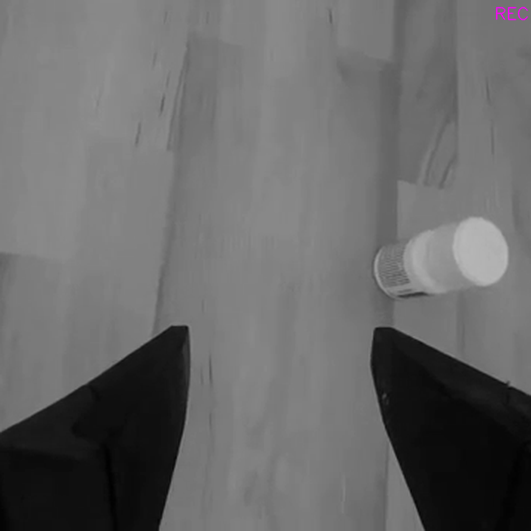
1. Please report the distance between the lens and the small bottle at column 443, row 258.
23.1 centimetres
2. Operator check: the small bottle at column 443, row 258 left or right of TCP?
right
